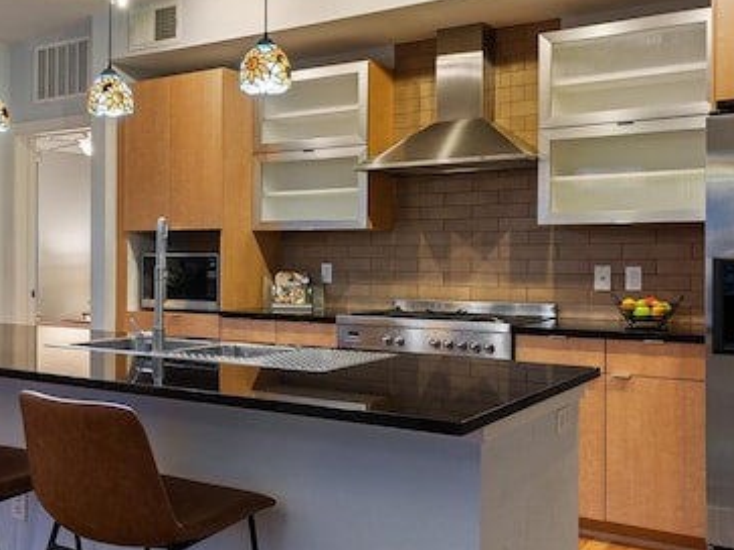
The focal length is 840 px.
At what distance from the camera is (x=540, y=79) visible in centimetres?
421

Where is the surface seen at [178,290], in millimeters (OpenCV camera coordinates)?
(-1136, 92, 4999)

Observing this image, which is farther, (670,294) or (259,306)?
(259,306)

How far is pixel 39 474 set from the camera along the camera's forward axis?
1996 millimetres

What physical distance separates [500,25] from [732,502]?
2.52m

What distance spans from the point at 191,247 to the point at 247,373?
3117 millimetres

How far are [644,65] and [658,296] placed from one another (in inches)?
43.5

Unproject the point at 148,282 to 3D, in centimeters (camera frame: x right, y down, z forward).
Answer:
(-138, 4, 521)

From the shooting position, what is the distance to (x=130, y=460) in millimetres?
1831

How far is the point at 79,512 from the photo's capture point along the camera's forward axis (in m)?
1.93

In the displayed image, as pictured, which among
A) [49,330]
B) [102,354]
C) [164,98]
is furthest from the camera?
[164,98]

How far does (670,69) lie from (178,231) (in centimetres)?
287

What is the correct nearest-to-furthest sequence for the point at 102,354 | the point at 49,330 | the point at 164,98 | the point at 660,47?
the point at 102,354 < the point at 49,330 < the point at 660,47 < the point at 164,98

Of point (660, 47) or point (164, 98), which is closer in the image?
point (660, 47)

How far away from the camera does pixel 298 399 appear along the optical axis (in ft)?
6.29

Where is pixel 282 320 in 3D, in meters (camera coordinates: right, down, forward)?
(-0.46, 0.25, 4.55)

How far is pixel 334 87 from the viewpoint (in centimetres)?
499

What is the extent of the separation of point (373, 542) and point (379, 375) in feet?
1.48

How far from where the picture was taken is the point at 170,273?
5038mm

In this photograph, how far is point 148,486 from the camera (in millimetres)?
1834

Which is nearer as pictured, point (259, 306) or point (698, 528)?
point (698, 528)

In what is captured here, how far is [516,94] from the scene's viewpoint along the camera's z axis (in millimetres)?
4587

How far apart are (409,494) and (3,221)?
485 centimetres
